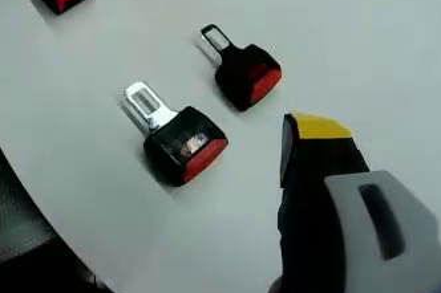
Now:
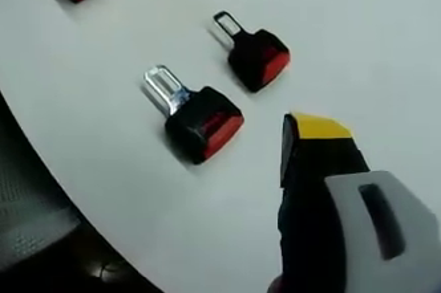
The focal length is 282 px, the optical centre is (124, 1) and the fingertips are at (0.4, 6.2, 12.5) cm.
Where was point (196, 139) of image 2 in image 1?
[175, 162]
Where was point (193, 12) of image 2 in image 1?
[180, 25]
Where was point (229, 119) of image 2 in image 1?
[211, 142]
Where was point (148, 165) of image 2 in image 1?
[126, 186]
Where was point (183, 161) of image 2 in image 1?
[163, 183]
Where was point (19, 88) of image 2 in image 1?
out of view
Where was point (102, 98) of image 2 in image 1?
[81, 115]
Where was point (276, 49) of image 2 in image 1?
[267, 66]
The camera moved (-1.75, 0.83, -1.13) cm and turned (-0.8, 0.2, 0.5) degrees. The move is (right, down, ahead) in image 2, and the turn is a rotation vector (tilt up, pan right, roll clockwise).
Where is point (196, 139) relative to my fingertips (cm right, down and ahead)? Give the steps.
Match in image 1: (175, 162)
Lens distortion: too large to triangulate
Depth ≈ 18.8 cm
Right of the camera ≈ 5.3 cm
Down from the camera ≈ 10.4 cm
Offset = (right, down, depth) - fingertips = (5.3, 10.4, 18.8) - (0.4, 6.2, 12.5) = (4.9, 4.2, 6.3) cm
Would closing now pinch that exact spot? no
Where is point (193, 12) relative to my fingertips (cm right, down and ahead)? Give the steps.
Match in image 1: (180, 25)
Lens distortion: small
Without the rotation = (180, 25) rotated by (0.8, -0.2, -0.5) degrees = (179, 21)
Shift in x = 179 - 193 = -14 px
Pixels from centre = 179 - 124 = 55 px
Depth = (focal length * move right - pixels from centre * move ahead) / shift = (282 * (-1.75) - 55 * (-1.13)) / (-14) = (-493.5 - (-62.15)) / (-14) = -431.35 / (-14) = 30.8 cm
Right of the camera ≈ 7.7 cm
Down from the camera ≈ 1.3 cm
Offset = (right, down, depth) - fingertips = (7.7, 1.3, 30.8) - (0.4, 6.2, 12.5) = (7.3, -4.9, 18.3) cm
Would closing now pinch that exact spot? no
